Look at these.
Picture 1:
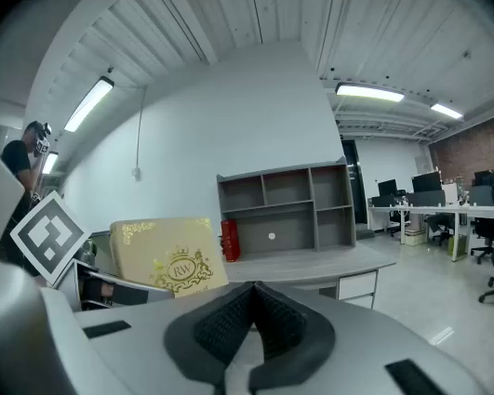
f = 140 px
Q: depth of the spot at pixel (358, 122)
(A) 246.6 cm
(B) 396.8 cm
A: (A)
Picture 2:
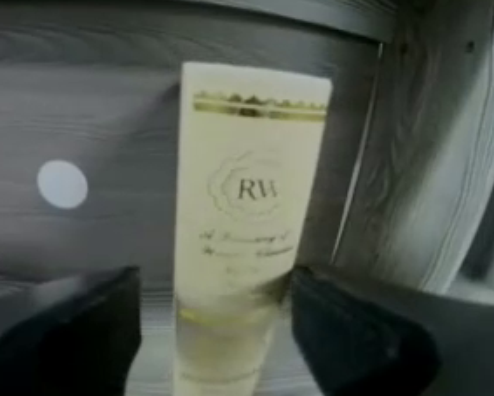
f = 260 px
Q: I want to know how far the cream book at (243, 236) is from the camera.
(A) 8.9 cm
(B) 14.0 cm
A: (A)
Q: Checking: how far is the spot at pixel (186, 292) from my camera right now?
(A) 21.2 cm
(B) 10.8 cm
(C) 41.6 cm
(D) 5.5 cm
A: (B)
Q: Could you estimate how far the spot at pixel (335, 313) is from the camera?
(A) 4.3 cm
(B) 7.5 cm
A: (B)
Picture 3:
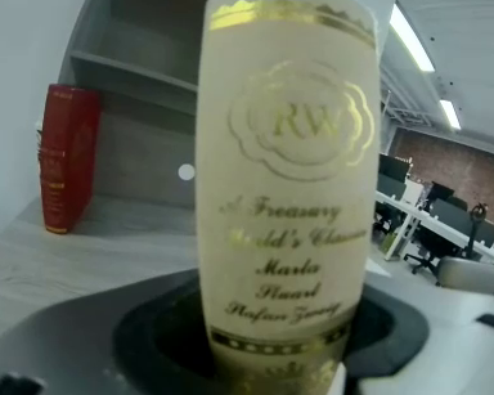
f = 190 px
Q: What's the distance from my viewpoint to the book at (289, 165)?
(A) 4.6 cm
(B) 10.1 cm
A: (A)
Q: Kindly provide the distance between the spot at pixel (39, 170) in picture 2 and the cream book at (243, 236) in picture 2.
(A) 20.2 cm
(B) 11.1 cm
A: (A)
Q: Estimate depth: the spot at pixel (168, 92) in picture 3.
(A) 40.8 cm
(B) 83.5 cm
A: (A)
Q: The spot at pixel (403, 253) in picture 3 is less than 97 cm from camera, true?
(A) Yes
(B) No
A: (B)
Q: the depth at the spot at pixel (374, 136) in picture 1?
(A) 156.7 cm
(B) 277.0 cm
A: (B)
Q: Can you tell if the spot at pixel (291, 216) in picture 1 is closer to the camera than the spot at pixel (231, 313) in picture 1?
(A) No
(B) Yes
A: (A)
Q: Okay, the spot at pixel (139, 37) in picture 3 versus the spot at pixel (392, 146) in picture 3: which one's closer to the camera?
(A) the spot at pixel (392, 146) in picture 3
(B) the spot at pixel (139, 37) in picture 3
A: (B)
